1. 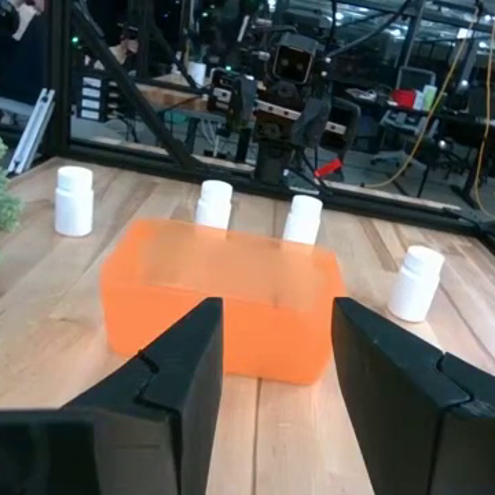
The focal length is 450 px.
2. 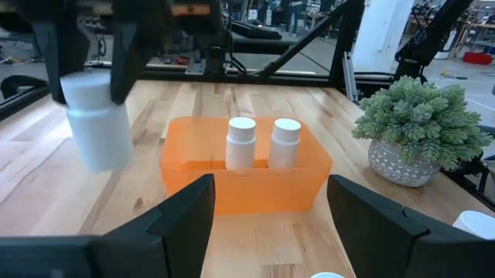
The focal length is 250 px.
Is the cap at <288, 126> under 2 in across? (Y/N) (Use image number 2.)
Y
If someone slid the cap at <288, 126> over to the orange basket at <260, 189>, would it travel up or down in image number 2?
Down
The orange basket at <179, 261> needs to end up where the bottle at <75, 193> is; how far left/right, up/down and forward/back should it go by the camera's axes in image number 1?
4.9 in left / 2.8 in up / 2.7 in forward
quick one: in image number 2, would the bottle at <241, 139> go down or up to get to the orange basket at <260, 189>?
Down
